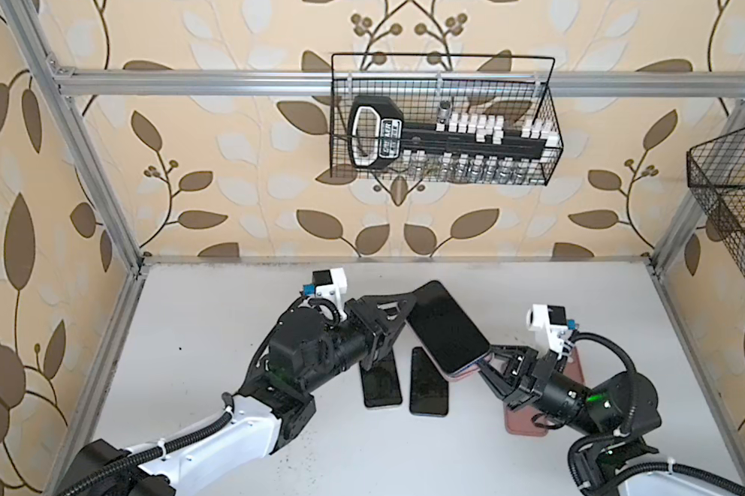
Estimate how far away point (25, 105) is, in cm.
89.4
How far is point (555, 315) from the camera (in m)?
0.735
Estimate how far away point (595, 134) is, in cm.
102.4
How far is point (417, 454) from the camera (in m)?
0.951
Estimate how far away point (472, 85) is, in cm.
91.7
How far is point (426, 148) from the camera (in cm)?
86.2
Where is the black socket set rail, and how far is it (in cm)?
(379, 131), 84.2 cm
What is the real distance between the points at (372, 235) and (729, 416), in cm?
77.9
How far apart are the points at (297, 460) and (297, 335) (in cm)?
37.7
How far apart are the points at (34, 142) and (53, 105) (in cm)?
8.4
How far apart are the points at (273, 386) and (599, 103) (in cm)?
76.4
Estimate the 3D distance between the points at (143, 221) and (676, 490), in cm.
108.2
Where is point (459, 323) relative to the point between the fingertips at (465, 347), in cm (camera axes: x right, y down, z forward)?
-0.6, -3.2, 0.8
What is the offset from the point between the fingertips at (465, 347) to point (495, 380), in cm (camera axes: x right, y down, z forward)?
3.3, 4.0, -2.9
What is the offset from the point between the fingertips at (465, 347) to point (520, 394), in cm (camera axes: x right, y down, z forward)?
5.9, 5.5, -5.1
